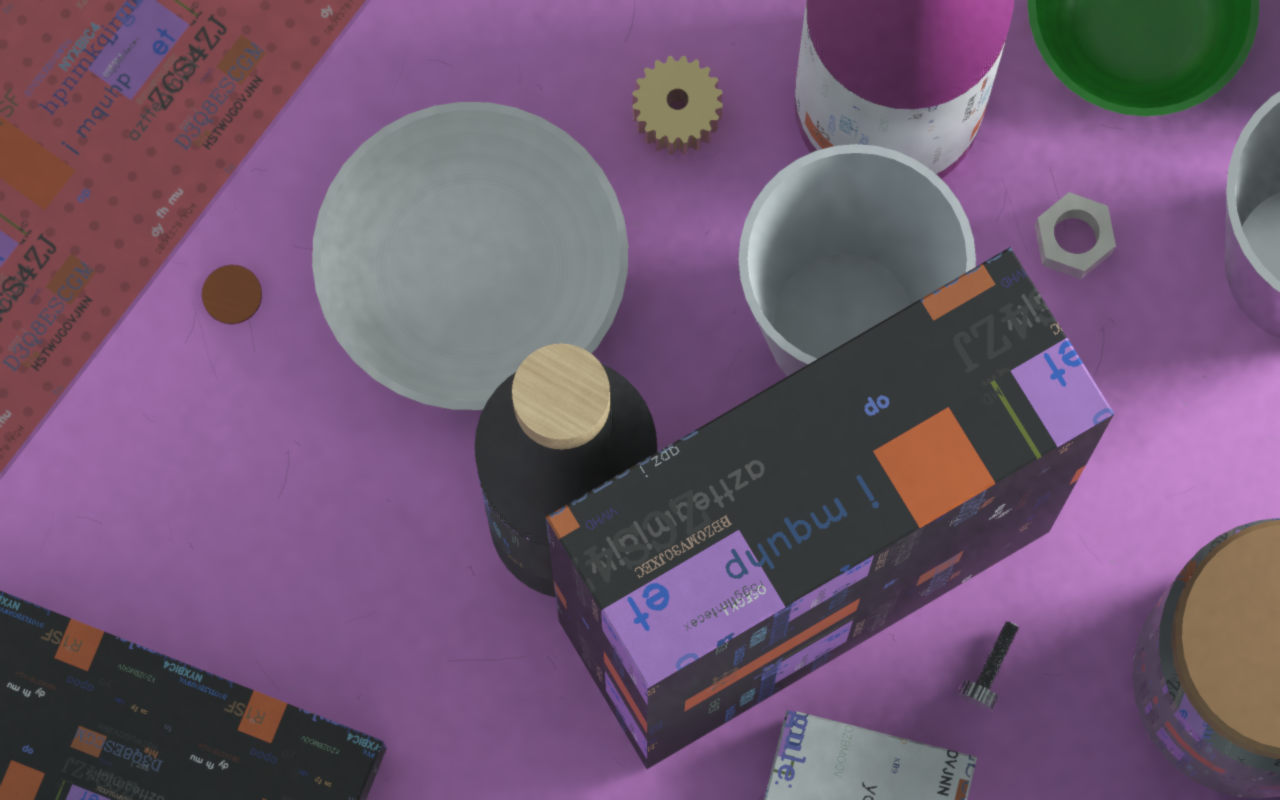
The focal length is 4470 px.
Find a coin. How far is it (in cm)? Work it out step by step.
Pixel: (231, 294)
Edge pixels: (202, 294), (261, 294)
Apparent size = 261 − 202 = 59 px
True size ≈ 2.1 cm
Depth = focal length × true size ÷ apparent size = 4470 × 2.1 ÷ 59 = 159.1 cm
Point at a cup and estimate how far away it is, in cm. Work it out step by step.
Pixel: (847, 247)
Edge pixels: (745, 295), (941, 180)
Apparent size = √((941 − 745)² + (295 − 180)²) = 227 px
True size ≈ 7.7 cm
Depth = focal length × true size ÷ apparent size = 4470 × 7.7 ÷ 227 = 151.6 cm
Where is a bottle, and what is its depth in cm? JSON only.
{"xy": [553, 449], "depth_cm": 139.2}
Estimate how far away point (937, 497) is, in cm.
137.2
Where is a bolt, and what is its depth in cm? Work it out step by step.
Pixel: (989, 671)
Edge pixels: (974, 703), (1014, 623)
Apparent size = √((1014 − 974)² + (703 − 623)²) = 89 px
True size ≈ 3.3 cm
Depth = focal length × true size ÷ apparent size = 4470 × 3.3 ÷ 89 = 165.7 cm
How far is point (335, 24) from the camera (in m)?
2.58
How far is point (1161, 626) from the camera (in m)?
1.50
